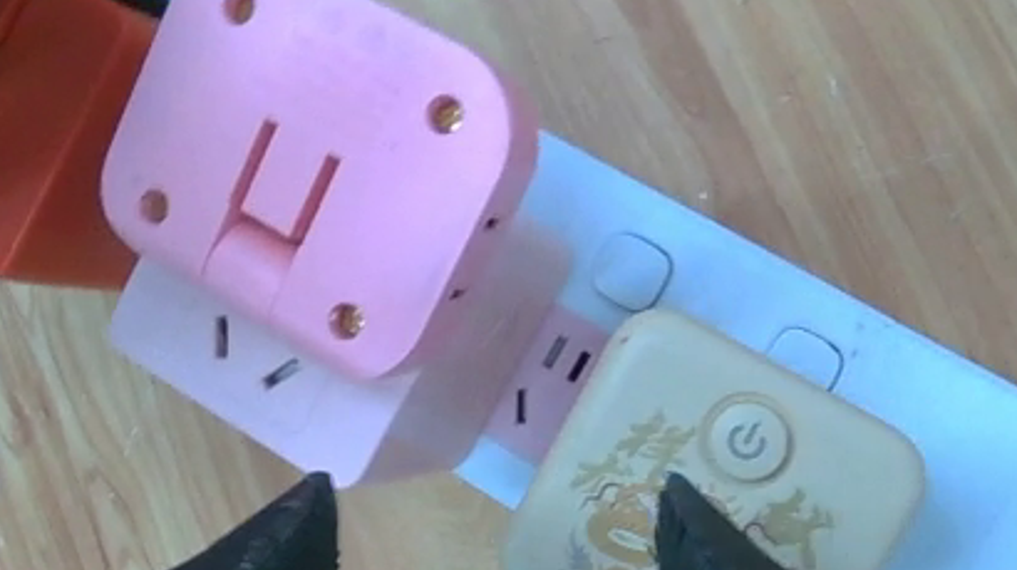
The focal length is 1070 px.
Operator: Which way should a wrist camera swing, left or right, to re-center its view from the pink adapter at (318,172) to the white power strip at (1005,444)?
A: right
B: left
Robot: A: right
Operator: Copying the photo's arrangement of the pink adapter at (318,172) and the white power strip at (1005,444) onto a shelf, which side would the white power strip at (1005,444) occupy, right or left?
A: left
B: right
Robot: B: right
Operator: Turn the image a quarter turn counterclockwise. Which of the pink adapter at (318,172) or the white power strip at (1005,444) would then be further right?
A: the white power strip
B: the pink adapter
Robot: A: the white power strip
